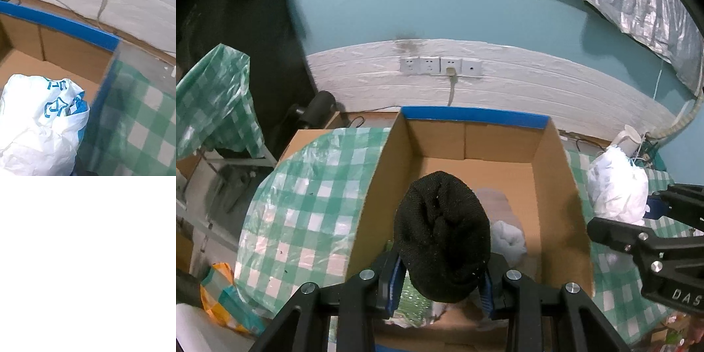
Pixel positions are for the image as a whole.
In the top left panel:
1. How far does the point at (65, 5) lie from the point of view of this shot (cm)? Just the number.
93.6
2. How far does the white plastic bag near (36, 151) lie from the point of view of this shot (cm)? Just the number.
7.5
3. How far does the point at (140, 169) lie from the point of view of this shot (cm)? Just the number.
27.7
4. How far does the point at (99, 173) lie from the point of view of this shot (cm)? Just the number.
25.6
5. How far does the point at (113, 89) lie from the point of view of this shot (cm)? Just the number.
32.9
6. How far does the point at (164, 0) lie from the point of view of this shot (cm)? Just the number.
69.7
